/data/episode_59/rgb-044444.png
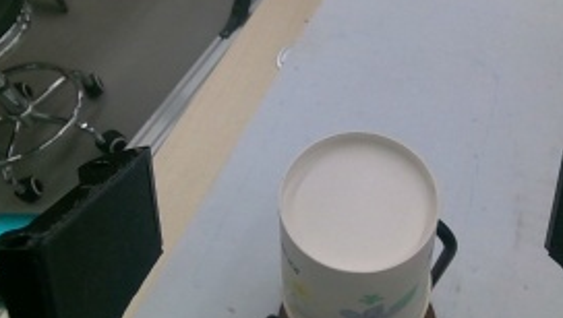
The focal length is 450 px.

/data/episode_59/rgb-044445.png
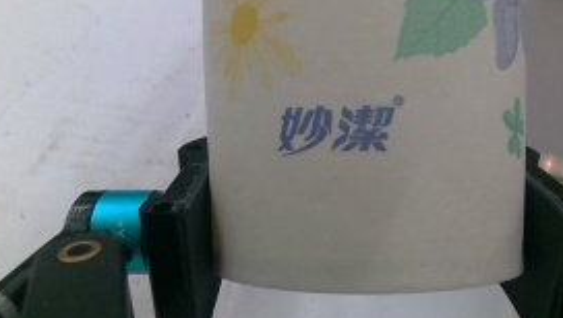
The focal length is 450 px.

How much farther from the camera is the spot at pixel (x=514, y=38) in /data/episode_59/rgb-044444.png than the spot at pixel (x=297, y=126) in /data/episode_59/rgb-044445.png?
369 millimeters
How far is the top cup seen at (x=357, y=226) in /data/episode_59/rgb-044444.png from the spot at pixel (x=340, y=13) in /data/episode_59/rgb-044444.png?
381 millimeters
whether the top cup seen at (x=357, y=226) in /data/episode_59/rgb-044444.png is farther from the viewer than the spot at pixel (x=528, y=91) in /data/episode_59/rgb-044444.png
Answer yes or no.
No
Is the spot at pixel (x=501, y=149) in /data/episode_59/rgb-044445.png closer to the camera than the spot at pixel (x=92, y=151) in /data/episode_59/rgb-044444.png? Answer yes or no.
Yes
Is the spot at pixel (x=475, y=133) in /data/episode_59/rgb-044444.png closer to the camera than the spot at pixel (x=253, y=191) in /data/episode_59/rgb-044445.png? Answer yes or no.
No
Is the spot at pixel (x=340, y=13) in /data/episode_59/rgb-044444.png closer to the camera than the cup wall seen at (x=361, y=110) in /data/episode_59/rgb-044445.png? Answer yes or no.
No
